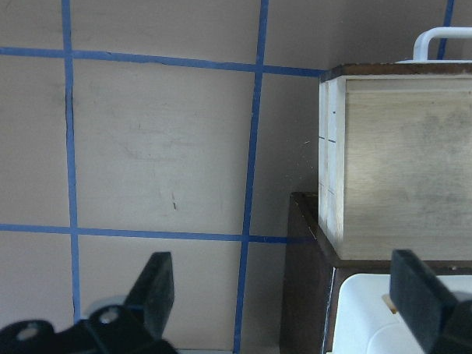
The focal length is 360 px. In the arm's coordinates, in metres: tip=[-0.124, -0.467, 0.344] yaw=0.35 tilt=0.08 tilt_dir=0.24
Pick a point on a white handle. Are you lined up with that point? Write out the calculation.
White handle: at (444, 32)
Where the gripper would land: (248, 140)
Offset right in the picture ≈ 0.176 m
Offset up in the picture ≈ 0.117 m
Picture right, in the arm's axes = (cos(yaw), sin(yaw)) = (cos(0.35), sin(0.35)) = (0.939, 0.343)
Picture up, in the arm's axes = (-sin(yaw), cos(yaw)) = (-0.343, 0.939)
Move = offset right * picture right + offset up * picture up = 0.176 * (0.939, 0.343) + 0.117 * (-0.343, 0.939) = (0.125, 0.170) m
Target = tip + move = (-0.124, -0.467) + (0.125, 0.170) = (0.001, -0.297) m
Distance to move = sqrt(0.125^2 + 0.170^2) = 0.211 m
Lined up (within 0.02 m)? 0.211 >= 0.02, so no
